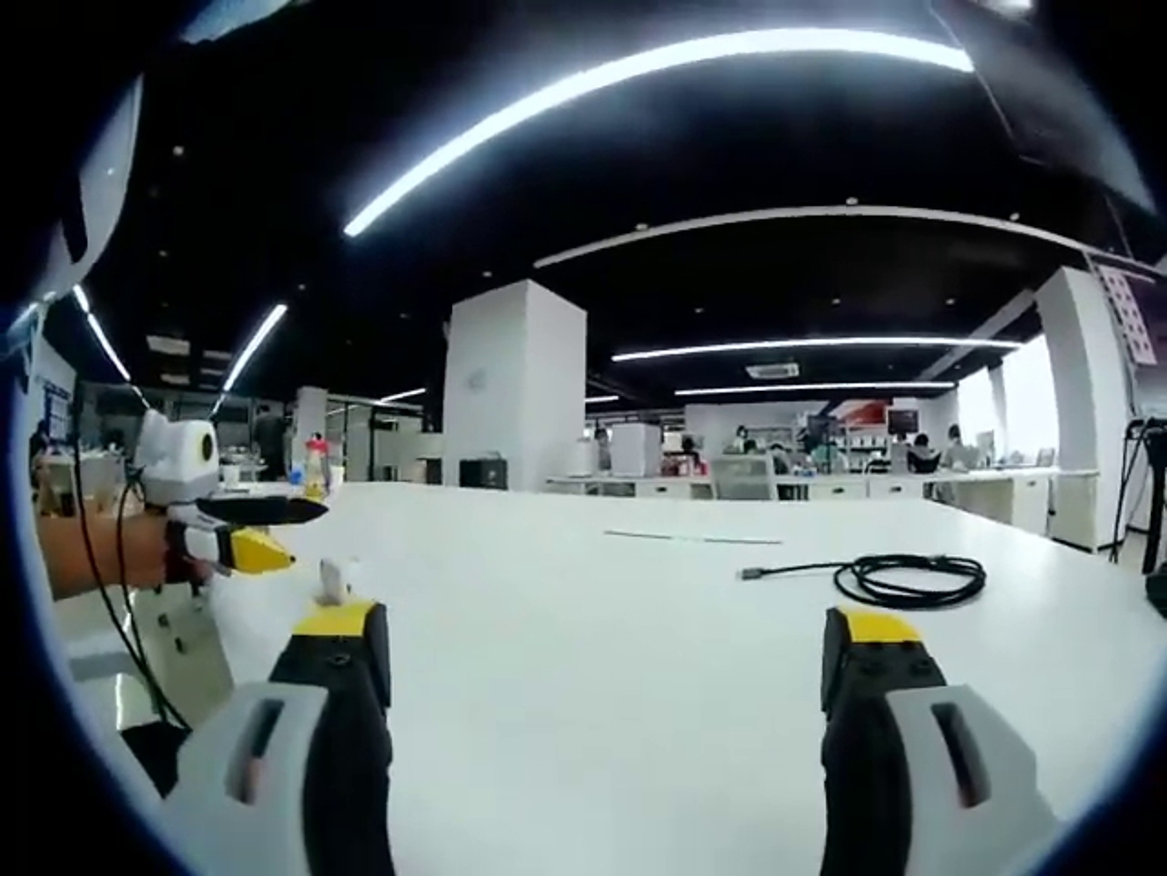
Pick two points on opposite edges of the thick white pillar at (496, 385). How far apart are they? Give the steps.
Actual span: about 153.1 cm
Edges: (445, 385), (584, 385)
Span in the image = 584 - 445 = 139 px
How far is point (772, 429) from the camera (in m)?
5.662
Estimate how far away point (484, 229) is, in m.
2.814
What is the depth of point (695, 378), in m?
5.816
